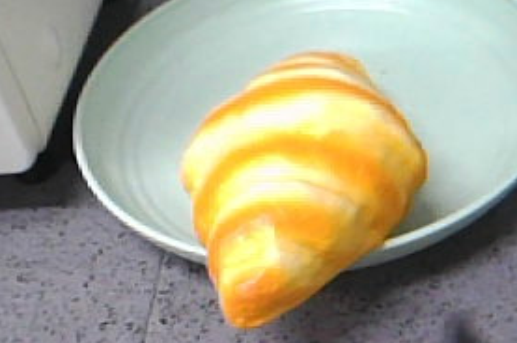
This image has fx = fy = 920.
the bread width (real): 8cm.
depth of the bread: 28cm.
